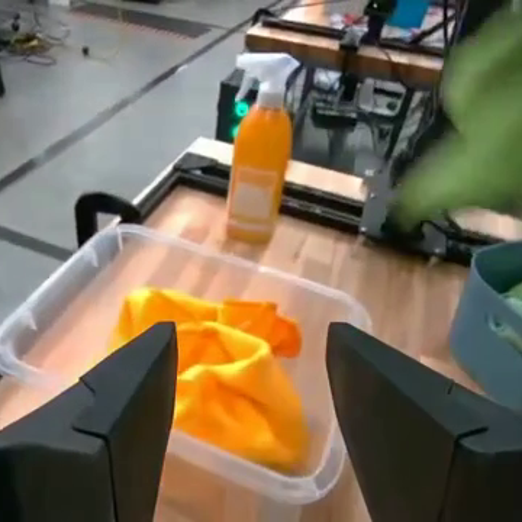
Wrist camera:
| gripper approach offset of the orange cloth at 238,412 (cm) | 20 |
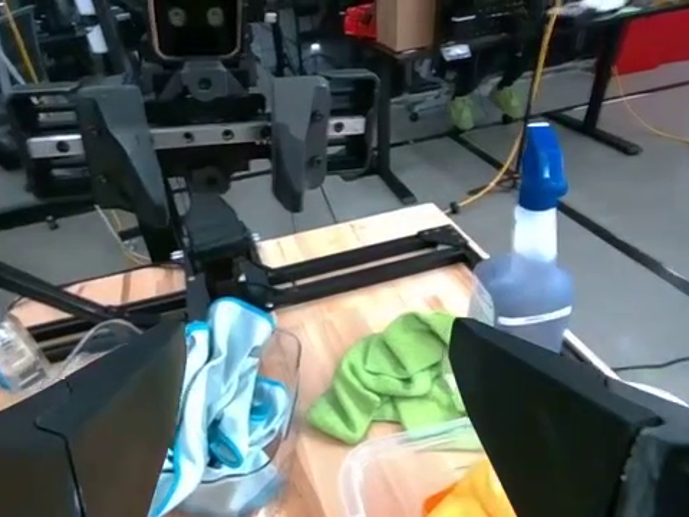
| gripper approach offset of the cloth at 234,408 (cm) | 29 |
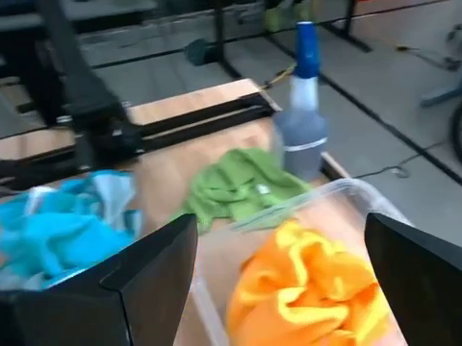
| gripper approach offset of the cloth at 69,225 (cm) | 24 |
